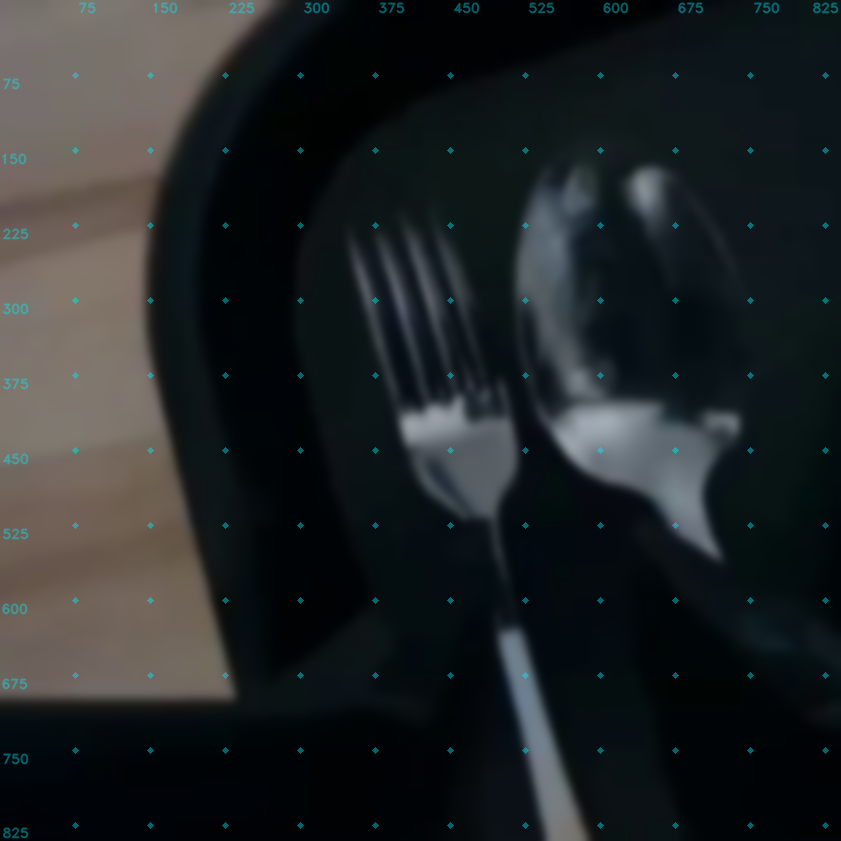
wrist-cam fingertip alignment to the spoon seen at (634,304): right 1.5 centimeters, up 2.8 centimeters
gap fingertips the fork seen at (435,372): 5.9 centimeters
